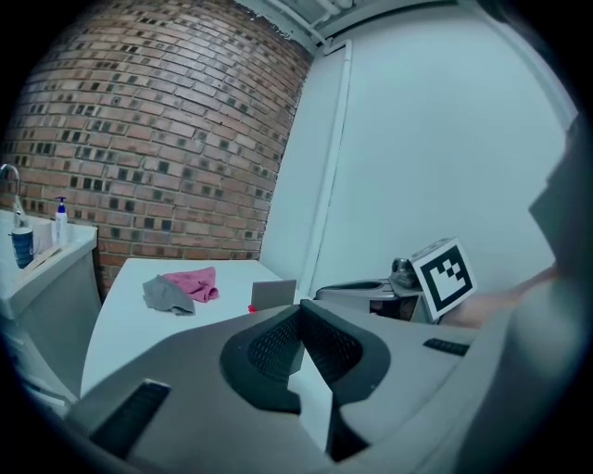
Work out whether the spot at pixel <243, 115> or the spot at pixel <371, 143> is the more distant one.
spot at pixel <243, 115>

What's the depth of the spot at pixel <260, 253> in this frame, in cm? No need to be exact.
84

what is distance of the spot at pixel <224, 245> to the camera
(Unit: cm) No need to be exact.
68

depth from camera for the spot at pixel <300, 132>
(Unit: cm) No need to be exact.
70

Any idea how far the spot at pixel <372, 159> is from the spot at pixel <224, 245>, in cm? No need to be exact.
77

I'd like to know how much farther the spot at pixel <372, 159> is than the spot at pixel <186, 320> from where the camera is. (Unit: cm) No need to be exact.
18

